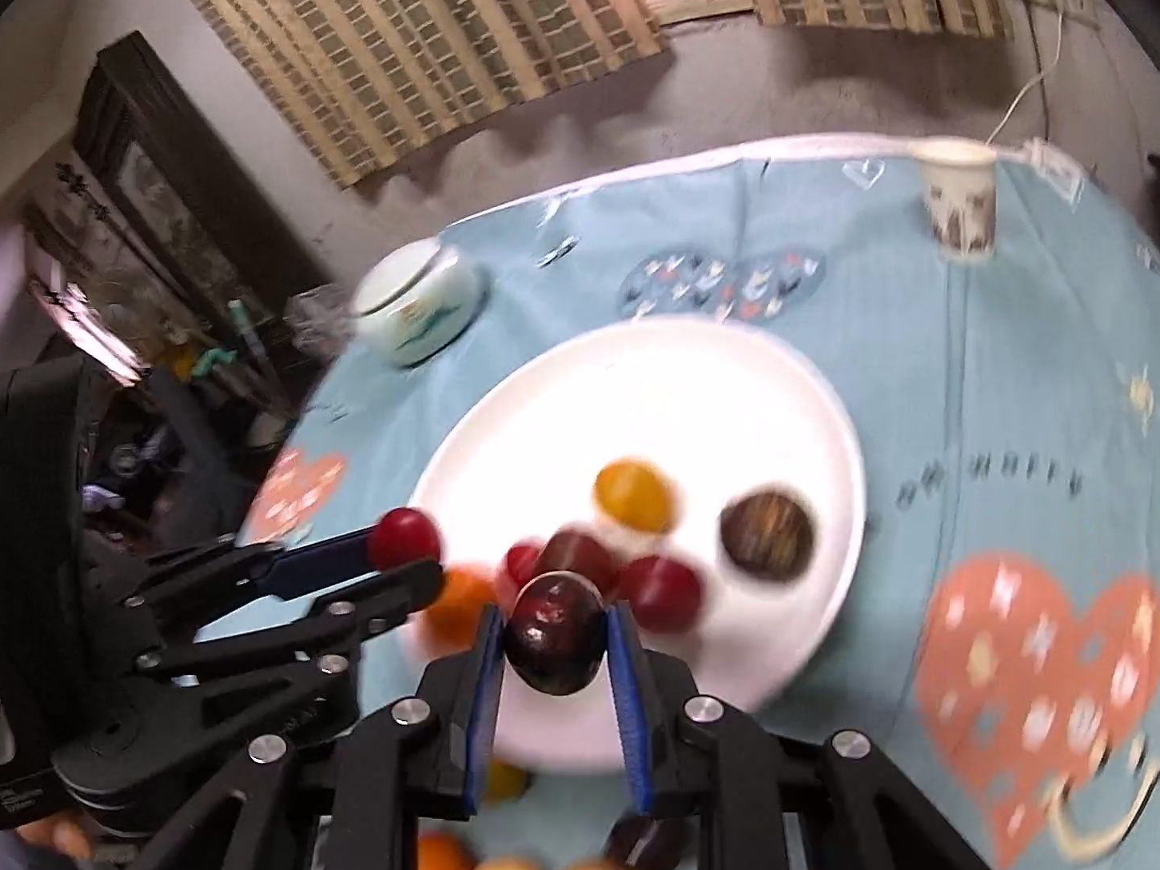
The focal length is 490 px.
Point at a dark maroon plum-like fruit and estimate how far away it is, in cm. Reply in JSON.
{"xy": [555, 633], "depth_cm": 10.9}
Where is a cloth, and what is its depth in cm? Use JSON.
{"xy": [779, 838], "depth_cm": 4.7}
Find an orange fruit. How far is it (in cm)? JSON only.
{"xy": [459, 604], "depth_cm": 23.3}
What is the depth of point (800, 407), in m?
0.22
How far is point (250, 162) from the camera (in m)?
1.05
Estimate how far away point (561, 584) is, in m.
0.12
